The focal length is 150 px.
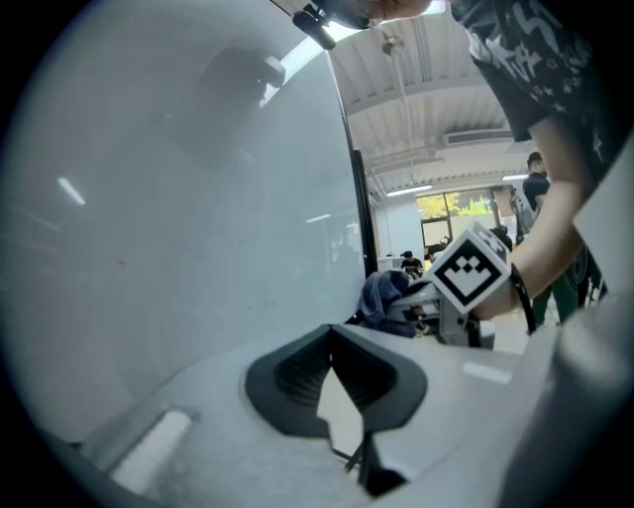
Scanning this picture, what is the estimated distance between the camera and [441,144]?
5.659ft

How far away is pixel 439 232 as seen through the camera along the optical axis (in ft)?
11.713

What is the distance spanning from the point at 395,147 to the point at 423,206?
7.345ft

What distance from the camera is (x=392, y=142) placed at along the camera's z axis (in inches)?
78.67

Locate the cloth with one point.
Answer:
[381, 297]

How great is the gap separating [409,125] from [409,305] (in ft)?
8.705

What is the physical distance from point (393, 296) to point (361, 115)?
87.01 inches

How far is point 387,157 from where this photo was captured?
2.401m

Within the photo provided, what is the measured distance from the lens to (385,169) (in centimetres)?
257.4

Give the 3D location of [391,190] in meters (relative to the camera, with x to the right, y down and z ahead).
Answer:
(1.726, -1.546, 3.363)

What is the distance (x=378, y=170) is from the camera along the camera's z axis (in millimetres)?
2618

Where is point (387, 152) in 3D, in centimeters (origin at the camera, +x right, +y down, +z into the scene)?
(117.6, -181.0, 226.0)

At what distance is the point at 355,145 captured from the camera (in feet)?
6.861

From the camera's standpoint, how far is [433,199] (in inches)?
138.66

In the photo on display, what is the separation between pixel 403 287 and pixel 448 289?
10.8 centimetres
